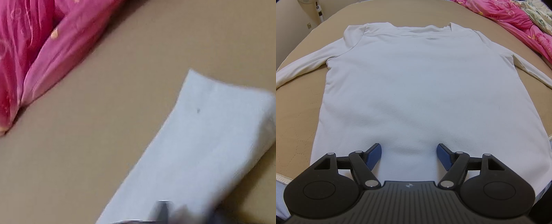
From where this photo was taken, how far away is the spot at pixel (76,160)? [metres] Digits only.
0.346
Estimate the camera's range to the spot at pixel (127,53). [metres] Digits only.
0.401
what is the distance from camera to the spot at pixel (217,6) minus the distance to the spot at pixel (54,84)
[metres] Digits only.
-0.397
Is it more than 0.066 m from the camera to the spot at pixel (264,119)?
Yes
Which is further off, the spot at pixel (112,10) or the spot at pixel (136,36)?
spot at pixel (112,10)
